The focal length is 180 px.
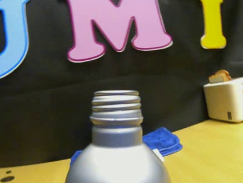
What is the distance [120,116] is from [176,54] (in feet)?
1.800

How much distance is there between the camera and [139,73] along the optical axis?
55.1 centimetres

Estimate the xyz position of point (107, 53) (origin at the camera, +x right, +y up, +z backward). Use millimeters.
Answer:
(-42, 125, -509)

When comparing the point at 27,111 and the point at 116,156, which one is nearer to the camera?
the point at 116,156

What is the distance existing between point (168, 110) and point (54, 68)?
401 millimetres

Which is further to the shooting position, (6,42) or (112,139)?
(6,42)

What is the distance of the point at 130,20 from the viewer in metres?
0.506

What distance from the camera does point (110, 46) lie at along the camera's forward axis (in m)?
0.508

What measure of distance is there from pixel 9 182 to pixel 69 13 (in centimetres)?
59.3

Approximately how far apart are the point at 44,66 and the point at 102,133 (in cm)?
44.9

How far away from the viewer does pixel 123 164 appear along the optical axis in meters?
0.078

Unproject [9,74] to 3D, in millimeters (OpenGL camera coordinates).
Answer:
(-325, 60, -443)

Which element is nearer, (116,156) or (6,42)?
(116,156)

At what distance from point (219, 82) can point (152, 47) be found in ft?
0.973

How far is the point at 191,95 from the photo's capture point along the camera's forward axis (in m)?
0.615

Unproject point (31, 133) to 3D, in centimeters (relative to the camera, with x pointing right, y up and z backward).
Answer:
(-27.9, -14.3, -48.8)

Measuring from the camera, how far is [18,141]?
0.479 m

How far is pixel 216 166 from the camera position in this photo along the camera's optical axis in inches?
11.85

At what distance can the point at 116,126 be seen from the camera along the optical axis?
8.5 centimetres

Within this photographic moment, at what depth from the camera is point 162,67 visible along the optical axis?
568 millimetres

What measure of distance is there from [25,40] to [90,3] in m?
0.228

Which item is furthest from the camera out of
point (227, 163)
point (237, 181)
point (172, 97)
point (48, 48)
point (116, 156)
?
point (172, 97)

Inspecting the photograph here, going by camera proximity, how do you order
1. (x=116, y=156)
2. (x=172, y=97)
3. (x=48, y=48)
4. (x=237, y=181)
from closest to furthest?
(x=116, y=156) < (x=237, y=181) < (x=48, y=48) < (x=172, y=97)
